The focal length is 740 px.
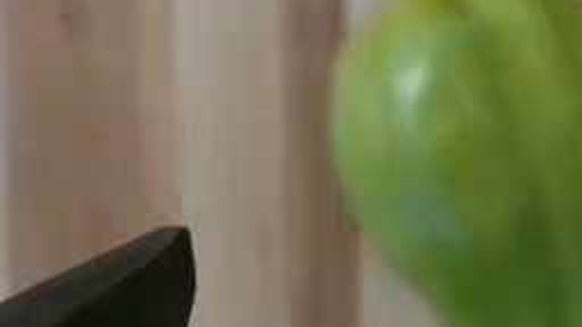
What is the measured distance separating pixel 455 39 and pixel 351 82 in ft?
0.082

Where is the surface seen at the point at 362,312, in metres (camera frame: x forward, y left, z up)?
(0.195, -0.019, -0.039)

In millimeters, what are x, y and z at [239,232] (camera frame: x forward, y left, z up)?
(197, 12, -18)

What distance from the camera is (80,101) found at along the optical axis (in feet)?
0.653

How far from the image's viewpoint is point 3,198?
0.662 ft

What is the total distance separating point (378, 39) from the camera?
0.150m

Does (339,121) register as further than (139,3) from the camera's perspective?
No

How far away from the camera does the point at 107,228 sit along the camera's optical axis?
7.86 inches

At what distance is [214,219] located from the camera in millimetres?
197

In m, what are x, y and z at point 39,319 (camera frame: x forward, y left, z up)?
(0.080, 0.025, -0.016)

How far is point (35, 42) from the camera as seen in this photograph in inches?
7.86

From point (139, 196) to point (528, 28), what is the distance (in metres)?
0.109

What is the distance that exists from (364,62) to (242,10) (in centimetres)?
5.5

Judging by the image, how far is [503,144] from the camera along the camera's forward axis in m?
0.138

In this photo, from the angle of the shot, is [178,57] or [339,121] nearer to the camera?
[339,121]

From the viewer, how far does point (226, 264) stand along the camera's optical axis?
197mm

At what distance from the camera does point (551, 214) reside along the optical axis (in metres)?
0.140

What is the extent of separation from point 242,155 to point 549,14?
0.088 m

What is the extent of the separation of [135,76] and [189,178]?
30mm

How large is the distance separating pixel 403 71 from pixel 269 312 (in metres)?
0.083

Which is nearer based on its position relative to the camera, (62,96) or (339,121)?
(339,121)
